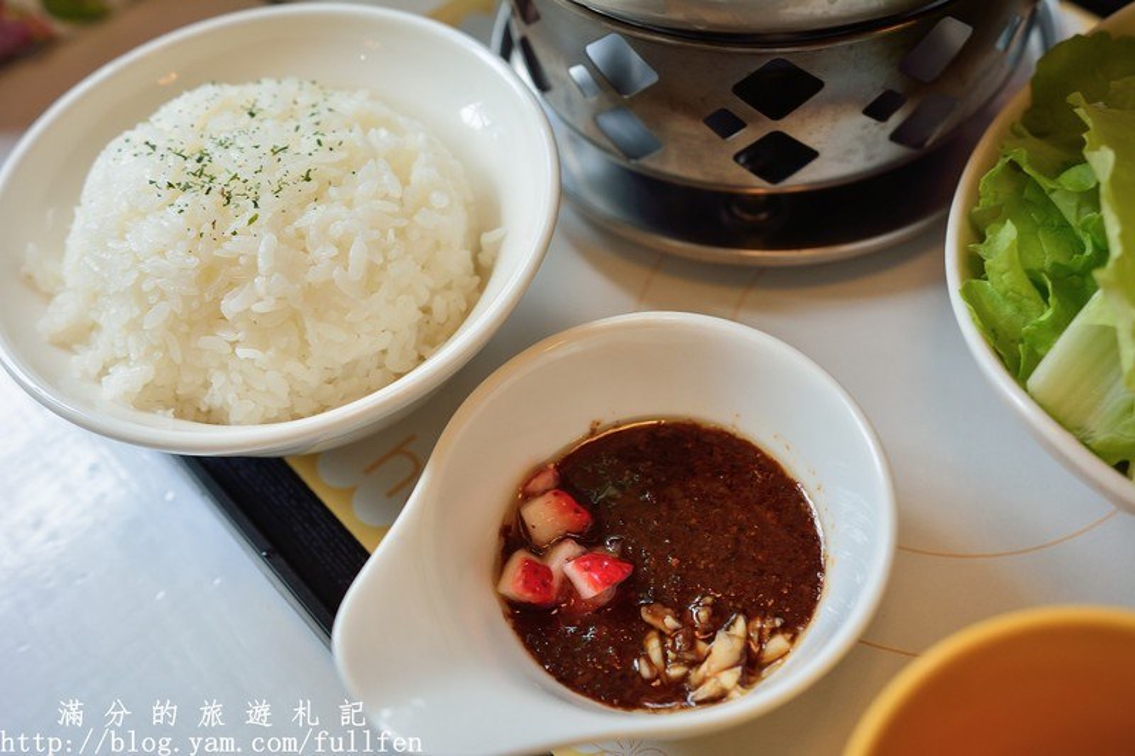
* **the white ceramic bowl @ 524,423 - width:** 9.2 cm
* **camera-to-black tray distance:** 35.7 cm
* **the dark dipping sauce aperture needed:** 7.0 cm
